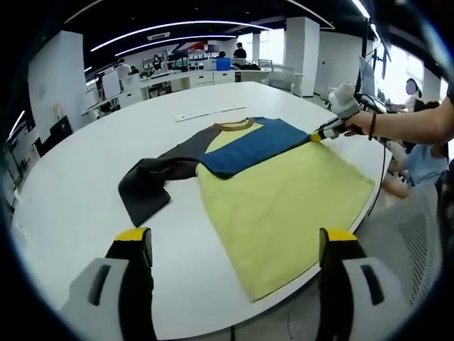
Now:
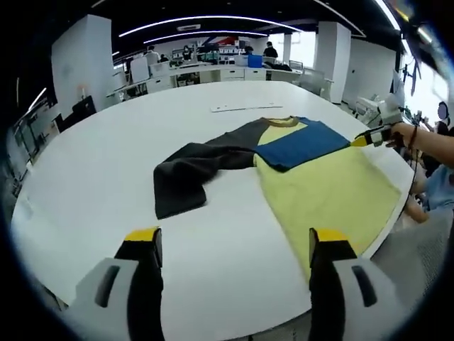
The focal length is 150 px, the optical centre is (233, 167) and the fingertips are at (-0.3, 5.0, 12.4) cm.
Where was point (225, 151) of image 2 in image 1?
[172, 163]
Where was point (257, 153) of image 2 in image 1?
[201, 162]
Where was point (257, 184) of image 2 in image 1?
[199, 194]
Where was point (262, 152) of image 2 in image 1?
[207, 160]
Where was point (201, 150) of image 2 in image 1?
[151, 164]
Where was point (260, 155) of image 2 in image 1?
[204, 164]
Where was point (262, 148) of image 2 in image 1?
[207, 156]
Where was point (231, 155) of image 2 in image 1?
[177, 167]
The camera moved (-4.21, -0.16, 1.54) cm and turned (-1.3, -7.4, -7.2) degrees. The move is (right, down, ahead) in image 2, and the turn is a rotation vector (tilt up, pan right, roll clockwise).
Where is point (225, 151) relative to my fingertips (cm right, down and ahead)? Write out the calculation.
Same point in image 1: (172, 163)
Lens distortion: too large to triangulate
Depth by eye ≈ 30.6 cm
Right of the camera = (x - centre x) × depth / focal length = (225 - 233) × 30.6 / 150 = -1.6 cm
Down from the camera = (y - centre y) × depth / focal length = (151 - 167) × 30.6 / 150 = -3.3 cm
From the fingertips = (right, down, depth) - fingertips = (-1.6, -3.3, 30.6) - (-0.3, 5.0, 12.4) = (-1.3, -8.3, 18.2) cm
If I closed now, would that point be between the fingertips? no
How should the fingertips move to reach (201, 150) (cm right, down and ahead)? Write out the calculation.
Same point in image 1: (151, 164)
Lens distortion: too large to triangulate
Depth by eye ≈ 29.9 cm
Right of the camera ≈ -6.6 cm
Down from the camera ≈ -3.6 cm
From the fingertips = (right, down, depth) - fingertips = (-6.6, -3.6, 29.9) - (-0.3, 5.0, 12.4) = (-6.3, -8.6, 17.5) cm
If I closed now, would that point be between the fingertips? no
